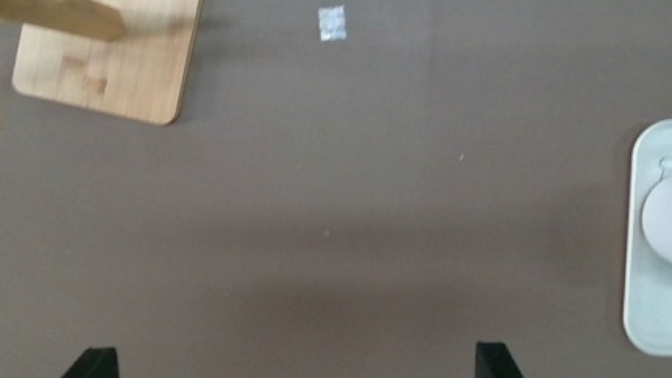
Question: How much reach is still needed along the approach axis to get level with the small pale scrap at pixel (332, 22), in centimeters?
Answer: 41 cm

